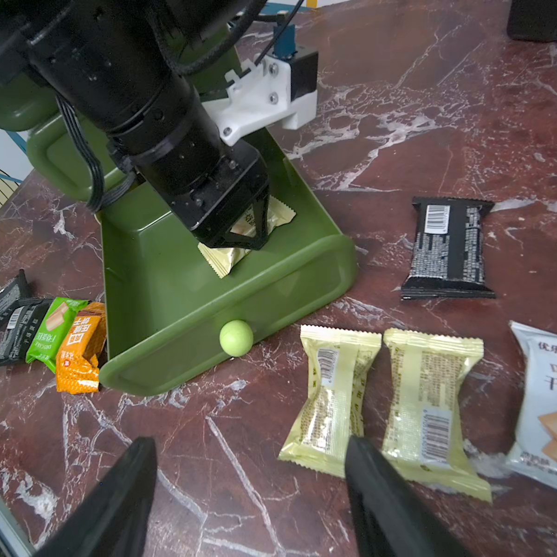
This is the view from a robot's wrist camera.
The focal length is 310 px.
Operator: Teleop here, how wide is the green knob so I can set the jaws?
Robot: 2.4 centimetres.
